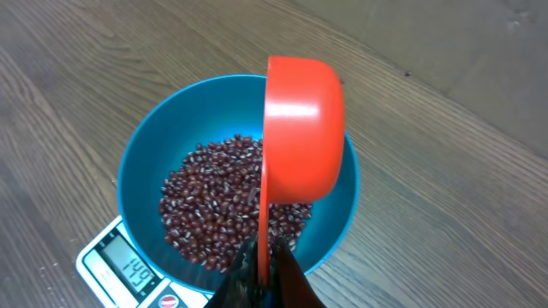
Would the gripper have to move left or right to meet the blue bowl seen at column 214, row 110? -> Left.
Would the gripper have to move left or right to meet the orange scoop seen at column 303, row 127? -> Right.
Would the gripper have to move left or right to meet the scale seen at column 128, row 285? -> Left.
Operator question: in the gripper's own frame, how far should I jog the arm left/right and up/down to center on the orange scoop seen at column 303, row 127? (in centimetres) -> 1.1 cm right, 4.0 cm up.
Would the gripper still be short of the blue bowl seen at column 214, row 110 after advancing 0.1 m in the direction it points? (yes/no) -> Yes.
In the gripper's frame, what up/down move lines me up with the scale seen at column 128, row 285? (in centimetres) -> 12.9 cm down.
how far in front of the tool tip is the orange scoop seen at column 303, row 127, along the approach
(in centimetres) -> 1.7 cm.
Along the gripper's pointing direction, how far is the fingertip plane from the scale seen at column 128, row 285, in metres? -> 0.093 m.
